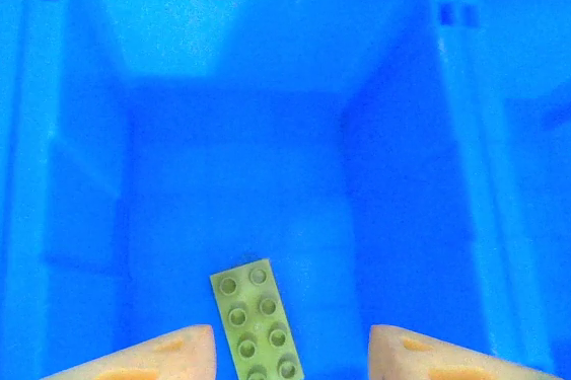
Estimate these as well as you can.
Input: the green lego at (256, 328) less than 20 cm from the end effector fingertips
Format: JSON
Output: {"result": true}
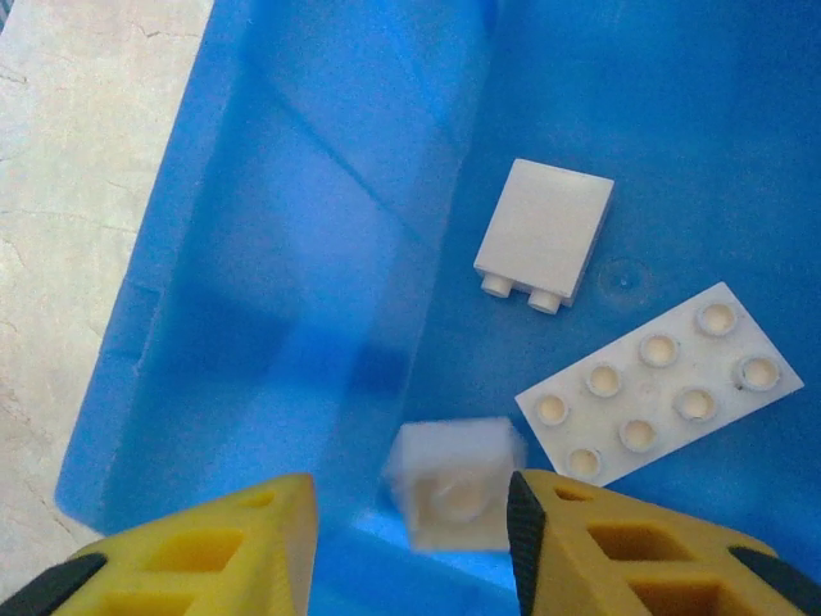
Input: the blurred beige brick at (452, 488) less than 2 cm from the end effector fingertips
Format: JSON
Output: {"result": false}
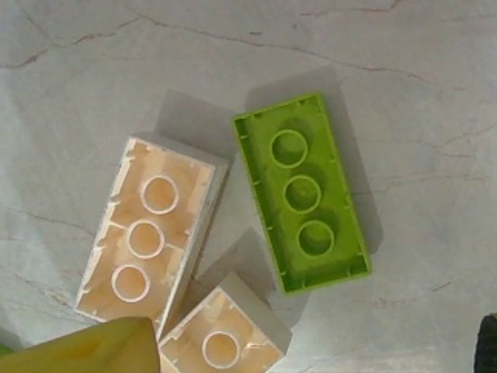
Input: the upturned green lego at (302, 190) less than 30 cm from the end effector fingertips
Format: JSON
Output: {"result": true}
